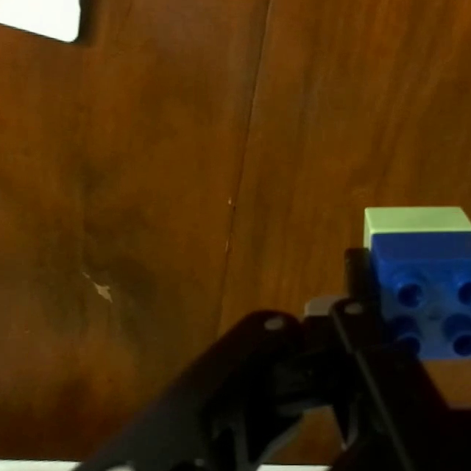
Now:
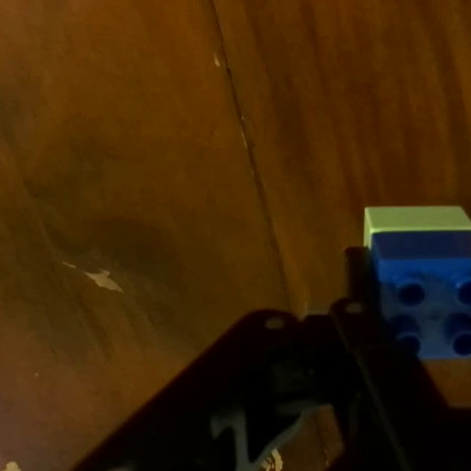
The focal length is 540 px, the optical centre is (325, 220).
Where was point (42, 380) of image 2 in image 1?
[29, 336]
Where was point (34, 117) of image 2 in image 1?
[109, 189]
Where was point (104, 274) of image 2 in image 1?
[106, 287]
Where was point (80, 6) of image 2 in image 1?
[166, 147]
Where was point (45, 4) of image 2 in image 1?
[147, 138]
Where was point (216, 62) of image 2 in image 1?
[229, 201]
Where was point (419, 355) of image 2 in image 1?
on the gripper
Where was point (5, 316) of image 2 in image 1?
[27, 290]
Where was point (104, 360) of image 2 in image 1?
[78, 338]
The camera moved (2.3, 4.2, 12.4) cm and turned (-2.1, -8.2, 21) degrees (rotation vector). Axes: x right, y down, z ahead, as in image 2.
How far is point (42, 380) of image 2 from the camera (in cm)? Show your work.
Match in image 1: (29, 336)
Lens distortion: small
Corrected for the turn = (29, 336) rotated by (2.1, 8.2, -21) degrees = (176, 388)
Shift in x = 176 - 42 = 134 px
Pixels from centre = 176 - 325 = -149 px
Depth = (focal length * move right - pixels from centre * move ahead) / shift = (540 * 2.3 - (-149) * 12.4) / 134 = (1242 - (-1847.6)) / 134 = 3089.6 / 134 = 23.1 cm
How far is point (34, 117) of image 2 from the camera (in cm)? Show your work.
Match in image 1: (109, 189)
Lens distortion: small
Corrected for the turn = (109, 189) rotated by (2.1, 8.2, -21) degrees = (192, 234)
Shift in x = 192 - 34 = 158 px
Pixels from centre = 192 - 325 = -133 px
Depth = (focal length * move right - pixels from centre * move ahead) / shift = (540 * 2.3 - (-133) * 12.4) / 158 = (1242 - (-1649.2)) / 158 = 2891.2 / 158 = 18.3 cm
